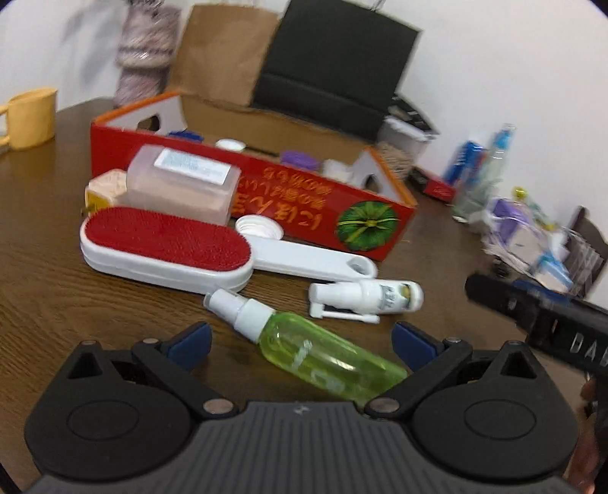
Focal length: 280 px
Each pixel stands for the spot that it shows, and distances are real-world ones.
Now find how far the spot at pixel [284, 314] is from the spot at pixel [486, 188].
about 65.2 cm
Checking: how far is the spot at pixel [486, 188] from my camera right now?
about 57.7 cm
How far off is the spot at pixel [286, 158] from the spot at pixel [124, 309]?
about 31.8 cm
Could you estimate how far the spot at pixel [341, 129] is from the camera?
about 50.5 cm
Which is closer to where the photo was taken from, the spot at pixel [124, 309] or the spot at pixel [194, 175]?
the spot at pixel [124, 309]
